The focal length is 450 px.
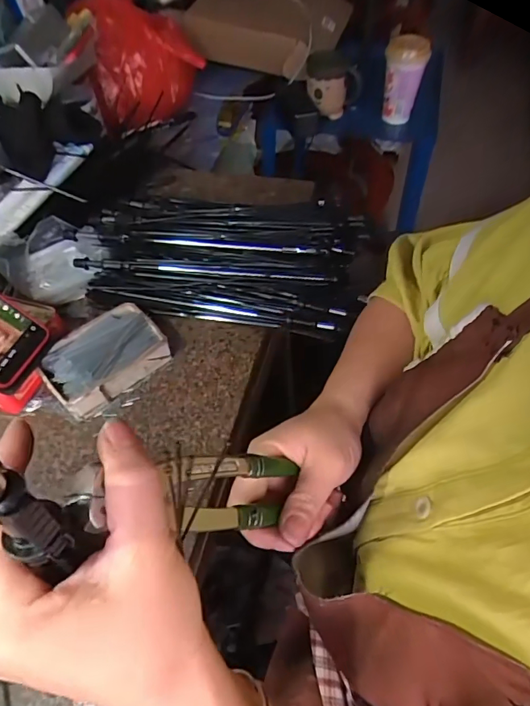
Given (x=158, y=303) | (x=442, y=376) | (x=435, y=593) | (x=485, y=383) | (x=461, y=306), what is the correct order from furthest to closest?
(x=158, y=303)
(x=461, y=306)
(x=442, y=376)
(x=485, y=383)
(x=435, y=593)

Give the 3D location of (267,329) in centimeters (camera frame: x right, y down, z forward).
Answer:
(0.3, -2.8, 54.5)

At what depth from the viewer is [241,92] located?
1.12m

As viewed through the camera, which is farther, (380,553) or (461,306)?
(461,306)

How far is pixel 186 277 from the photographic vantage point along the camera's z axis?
0.57 metres

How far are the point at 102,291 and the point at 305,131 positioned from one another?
606 mm

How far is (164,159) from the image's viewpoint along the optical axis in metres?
0.77

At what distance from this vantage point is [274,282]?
0.55 meters

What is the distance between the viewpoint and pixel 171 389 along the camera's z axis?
509mm

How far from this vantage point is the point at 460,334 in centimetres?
28.7

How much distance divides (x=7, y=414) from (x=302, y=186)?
533 mm

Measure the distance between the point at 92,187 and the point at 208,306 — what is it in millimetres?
302

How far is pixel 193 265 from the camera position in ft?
1.85

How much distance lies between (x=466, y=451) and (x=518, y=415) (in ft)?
0.10

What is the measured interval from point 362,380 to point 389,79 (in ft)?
2.60

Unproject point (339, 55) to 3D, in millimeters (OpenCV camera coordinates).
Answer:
(160, -642, 981)

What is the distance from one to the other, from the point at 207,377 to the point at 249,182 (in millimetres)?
379

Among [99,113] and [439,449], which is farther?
[99,113]

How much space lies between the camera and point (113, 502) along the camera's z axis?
16.5cm

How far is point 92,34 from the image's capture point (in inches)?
32.13

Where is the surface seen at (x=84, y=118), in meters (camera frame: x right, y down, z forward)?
(-0.274, -0.356, 0.690)

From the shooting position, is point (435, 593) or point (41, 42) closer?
point (435, 593)

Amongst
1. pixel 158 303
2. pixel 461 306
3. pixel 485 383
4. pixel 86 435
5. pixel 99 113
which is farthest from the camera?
pixel 99 113
